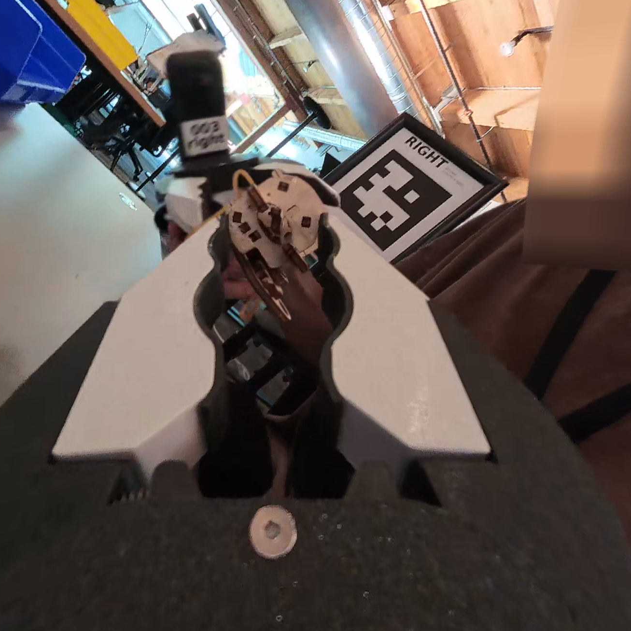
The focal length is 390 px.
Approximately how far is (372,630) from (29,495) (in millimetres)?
49

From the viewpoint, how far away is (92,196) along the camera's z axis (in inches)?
16.90

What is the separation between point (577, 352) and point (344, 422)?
29.2 cm

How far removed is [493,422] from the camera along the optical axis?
0.07 m

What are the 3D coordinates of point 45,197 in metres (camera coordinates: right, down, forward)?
(-0.246, -0.107, 0.321)

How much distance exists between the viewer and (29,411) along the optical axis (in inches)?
2.65

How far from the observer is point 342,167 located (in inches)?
29.04

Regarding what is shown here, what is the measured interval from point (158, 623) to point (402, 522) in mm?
31

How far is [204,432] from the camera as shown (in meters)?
0.07

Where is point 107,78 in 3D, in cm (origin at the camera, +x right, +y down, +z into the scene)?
(-83.0, -94.4, 136.5)

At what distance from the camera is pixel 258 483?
28.0 cm

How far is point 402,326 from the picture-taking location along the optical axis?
0.09 metres

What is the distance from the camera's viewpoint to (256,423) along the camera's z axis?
1.018 ft

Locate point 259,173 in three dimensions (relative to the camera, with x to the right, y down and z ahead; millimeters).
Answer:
(-40, -102, 263)

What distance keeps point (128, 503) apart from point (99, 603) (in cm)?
1.0

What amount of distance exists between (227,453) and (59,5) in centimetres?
166.5

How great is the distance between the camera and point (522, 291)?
0.36 m

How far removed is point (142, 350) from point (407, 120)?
775 mm
